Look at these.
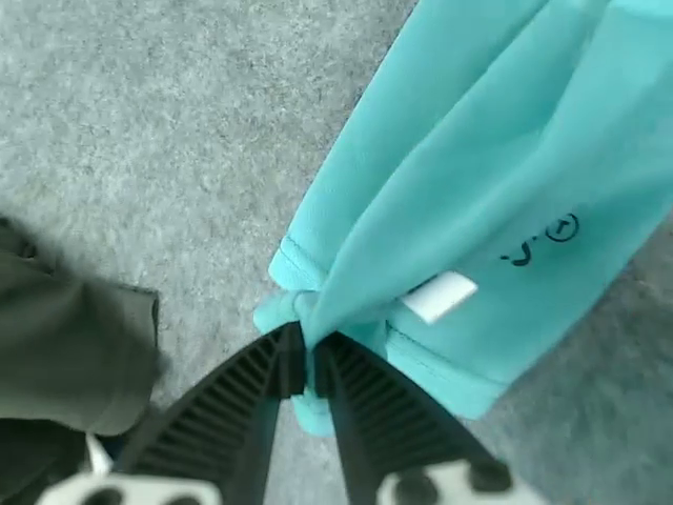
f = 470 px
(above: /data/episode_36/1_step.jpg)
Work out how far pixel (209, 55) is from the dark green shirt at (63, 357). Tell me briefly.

Best guess: 158 mm.

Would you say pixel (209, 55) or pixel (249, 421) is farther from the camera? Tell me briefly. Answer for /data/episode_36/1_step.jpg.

My answer is pixel (209, 55).

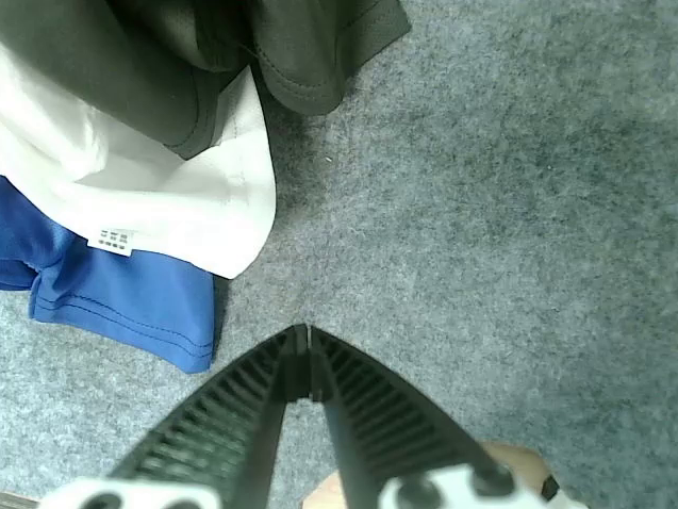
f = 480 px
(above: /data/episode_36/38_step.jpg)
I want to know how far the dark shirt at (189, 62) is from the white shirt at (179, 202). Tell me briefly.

Just about 49 mm.

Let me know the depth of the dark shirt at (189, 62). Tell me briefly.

160 mm.

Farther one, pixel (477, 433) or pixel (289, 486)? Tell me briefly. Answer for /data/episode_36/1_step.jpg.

It's pixel (289, 486).

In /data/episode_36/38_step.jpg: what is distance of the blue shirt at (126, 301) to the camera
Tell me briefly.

Maybe 248 mm.

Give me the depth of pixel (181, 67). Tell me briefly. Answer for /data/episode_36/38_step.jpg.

Maybe 164 mm.

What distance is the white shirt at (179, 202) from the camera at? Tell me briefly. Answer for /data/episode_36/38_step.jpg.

177 mm.

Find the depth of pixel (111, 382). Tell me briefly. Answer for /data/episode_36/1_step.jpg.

Around 219 mm.

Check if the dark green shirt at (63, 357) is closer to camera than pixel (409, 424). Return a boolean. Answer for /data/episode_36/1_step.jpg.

False

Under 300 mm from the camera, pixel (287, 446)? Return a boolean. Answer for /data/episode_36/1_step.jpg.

True

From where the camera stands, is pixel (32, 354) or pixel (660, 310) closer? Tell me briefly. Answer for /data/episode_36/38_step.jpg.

That's pixel (660, 310).

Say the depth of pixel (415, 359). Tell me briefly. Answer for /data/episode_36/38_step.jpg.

237 mm.

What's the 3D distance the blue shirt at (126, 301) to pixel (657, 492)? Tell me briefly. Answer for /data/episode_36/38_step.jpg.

~276 mm

